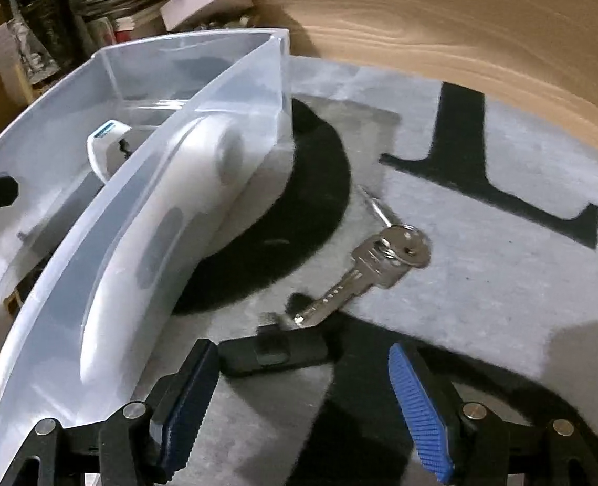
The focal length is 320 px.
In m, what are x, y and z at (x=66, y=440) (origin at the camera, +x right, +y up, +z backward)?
(-0.063, -0.051, -0.057)

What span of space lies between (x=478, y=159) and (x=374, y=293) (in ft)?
0.444

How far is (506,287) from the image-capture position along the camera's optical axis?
0.138 m

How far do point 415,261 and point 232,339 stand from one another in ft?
0.303

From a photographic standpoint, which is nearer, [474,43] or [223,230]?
[223,230]

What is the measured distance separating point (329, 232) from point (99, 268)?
0.109 meters

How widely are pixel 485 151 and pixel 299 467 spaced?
0.744 feet

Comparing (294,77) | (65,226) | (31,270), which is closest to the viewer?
(31,270)

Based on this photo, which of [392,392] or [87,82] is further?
[87,82]

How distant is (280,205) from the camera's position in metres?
0.175

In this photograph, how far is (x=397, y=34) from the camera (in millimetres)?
271

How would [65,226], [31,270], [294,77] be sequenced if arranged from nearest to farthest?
[31,270]
[65,226]
[294,77]

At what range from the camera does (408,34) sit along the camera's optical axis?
0.874 ft

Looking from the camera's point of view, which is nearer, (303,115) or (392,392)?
(392,392)

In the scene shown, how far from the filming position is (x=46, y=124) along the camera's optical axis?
168 mm

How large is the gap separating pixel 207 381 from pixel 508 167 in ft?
0.747

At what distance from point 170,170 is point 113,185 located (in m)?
0.059

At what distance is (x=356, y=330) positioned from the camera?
0.131m

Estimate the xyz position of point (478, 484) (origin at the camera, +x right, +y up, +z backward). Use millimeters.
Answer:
(37, -48, -44)

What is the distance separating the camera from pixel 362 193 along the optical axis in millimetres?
179

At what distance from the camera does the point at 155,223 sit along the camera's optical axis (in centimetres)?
12.8

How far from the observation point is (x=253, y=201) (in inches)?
7.02

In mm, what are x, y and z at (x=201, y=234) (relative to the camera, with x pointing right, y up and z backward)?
(-48, 5, -156)
